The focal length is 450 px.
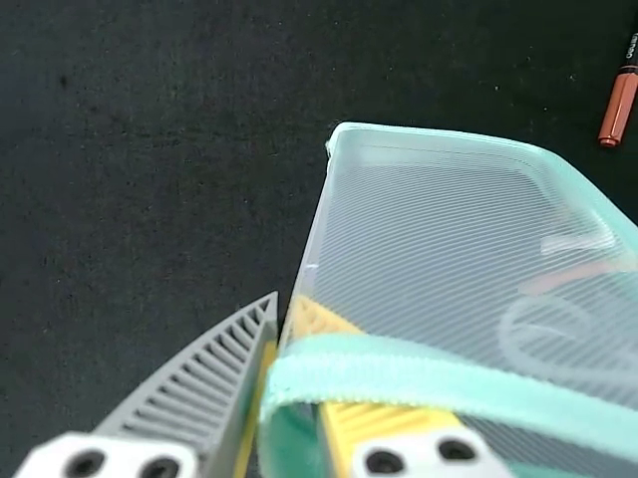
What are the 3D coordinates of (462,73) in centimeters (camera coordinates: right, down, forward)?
(9.0, -9.9, 28.0)

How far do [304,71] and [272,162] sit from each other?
0.063 metres

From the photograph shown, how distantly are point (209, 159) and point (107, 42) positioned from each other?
0.376ft

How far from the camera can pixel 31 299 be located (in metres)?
0.315

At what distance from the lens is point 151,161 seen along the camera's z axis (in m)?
0.307

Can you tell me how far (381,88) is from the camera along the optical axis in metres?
0.287

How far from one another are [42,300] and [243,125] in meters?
0.185

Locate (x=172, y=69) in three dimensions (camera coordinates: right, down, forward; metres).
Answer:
(-0.098, -0.112, 0.308)

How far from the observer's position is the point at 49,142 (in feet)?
1.046

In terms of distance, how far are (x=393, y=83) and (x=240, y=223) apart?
0.437 feet

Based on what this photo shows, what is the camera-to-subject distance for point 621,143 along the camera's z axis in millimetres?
266

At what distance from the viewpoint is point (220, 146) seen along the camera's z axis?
30.0 centimetres

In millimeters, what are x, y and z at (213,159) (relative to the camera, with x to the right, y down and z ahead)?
(-69, -49, 301)

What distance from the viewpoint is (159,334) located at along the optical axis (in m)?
0.300

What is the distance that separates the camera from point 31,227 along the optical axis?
0.318 meters

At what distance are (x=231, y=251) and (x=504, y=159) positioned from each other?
0.177 metres

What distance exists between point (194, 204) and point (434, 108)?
167 millimetres

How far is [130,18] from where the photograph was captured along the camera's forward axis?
31.5cm
